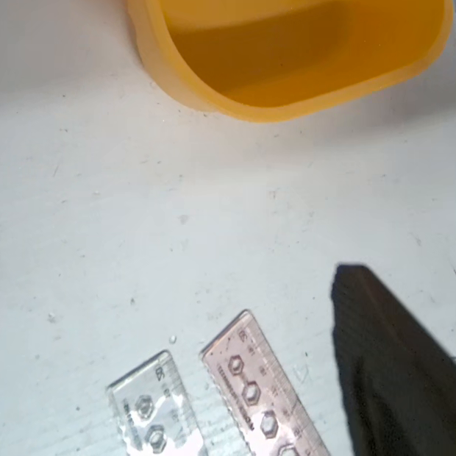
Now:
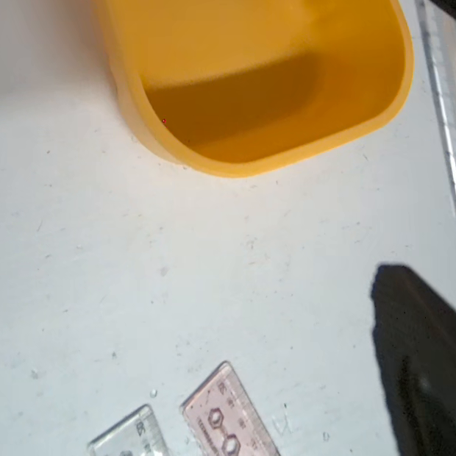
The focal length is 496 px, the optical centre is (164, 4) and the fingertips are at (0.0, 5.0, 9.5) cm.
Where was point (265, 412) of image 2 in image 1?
[286, 360]
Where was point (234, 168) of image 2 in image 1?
[261, 113]
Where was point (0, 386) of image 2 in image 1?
[17, 329]
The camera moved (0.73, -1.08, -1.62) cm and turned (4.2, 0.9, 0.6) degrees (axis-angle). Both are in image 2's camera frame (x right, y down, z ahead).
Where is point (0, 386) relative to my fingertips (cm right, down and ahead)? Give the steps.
Match in image 1: (17, 329)
Lens distortion: small
With the camera's turn undone = (17, 329) rotated by (-4.2, -0.9, -0.6) degrees = (4, 387)
Parallax in x = 4 - 0 = 4 px, too small to triangulate
Depth by eye ~ 21.6 cm
Right of the camera ~ -7.1 cm
Down from the camera ~ 15.6 cm
From the fingertips = (right, down, depth) - fingertips = (-7.1, 15.6, 21.6) - (0.0, 5.0, 9.5) = (-7.1, 10.6, 12.1) cm
Between the fingers? no
